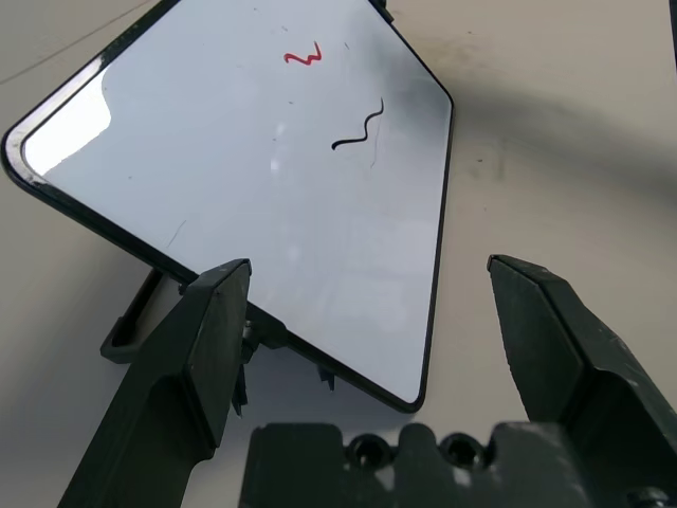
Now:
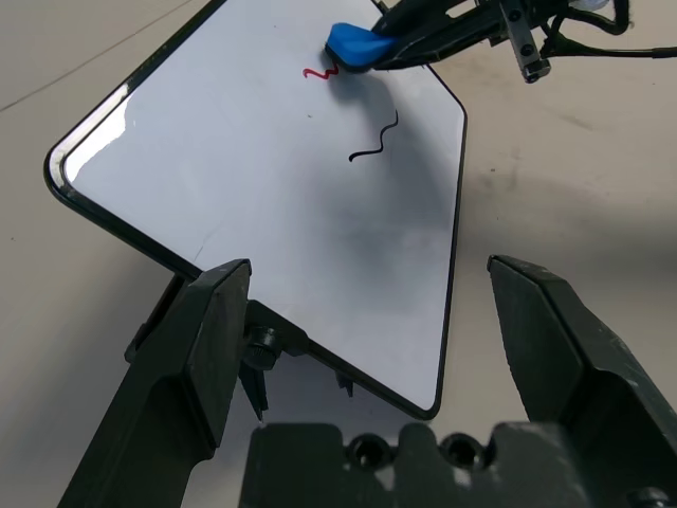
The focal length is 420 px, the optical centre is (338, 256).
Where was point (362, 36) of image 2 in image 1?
moved
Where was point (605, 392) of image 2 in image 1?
on the gripper
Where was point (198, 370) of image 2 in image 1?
on the gripper
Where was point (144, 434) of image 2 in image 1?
on the gripper
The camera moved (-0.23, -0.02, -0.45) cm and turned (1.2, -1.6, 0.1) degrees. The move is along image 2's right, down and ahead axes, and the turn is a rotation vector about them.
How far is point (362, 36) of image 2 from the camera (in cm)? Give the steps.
Match in image 1: it moved, so can't triangulate
Depth by eye ≈ 25.5 cm
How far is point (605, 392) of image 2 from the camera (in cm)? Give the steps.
Match in image 1: it moves with the camera, so can't triangulate
Depth by eye ≈ 7.6 cm
